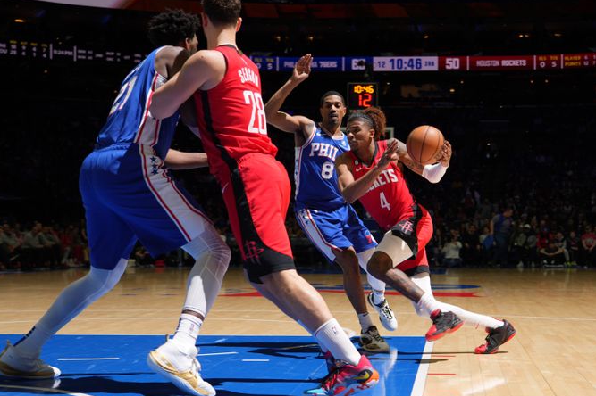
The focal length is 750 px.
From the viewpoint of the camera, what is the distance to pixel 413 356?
528cm

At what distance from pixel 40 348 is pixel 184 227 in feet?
3.98

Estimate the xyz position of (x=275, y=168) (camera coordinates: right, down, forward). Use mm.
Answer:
(-118, -158, 3935)

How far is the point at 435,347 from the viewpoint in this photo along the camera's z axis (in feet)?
18.8

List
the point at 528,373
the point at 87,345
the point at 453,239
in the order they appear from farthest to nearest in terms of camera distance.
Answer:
the point at 453,239 > the point at 87,345 > the point at 528,373

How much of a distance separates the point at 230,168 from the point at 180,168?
0.66 metres

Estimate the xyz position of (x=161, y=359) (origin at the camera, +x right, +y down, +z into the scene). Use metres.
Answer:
(-0.67, 0.79, 3.64)

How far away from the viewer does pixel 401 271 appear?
5522mm

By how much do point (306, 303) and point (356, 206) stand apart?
68.4ft

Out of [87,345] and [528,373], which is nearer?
[528,373]

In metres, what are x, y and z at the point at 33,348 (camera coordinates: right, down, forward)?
(-1.54, 0.88, 4.35)

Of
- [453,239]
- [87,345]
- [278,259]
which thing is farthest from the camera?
[453,239]

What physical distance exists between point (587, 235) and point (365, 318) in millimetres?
15706

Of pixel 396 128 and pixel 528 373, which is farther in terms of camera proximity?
pixel 396 128

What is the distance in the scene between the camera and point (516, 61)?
29048mm

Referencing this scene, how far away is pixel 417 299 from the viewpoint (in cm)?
533

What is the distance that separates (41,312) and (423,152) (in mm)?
5280

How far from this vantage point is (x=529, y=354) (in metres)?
5.28

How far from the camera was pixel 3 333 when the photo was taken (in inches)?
261

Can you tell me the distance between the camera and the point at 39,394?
12.9 ft

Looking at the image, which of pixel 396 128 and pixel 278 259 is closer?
pixel 278 259

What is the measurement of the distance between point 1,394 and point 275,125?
2.85m

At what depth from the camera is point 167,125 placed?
410 centimetres
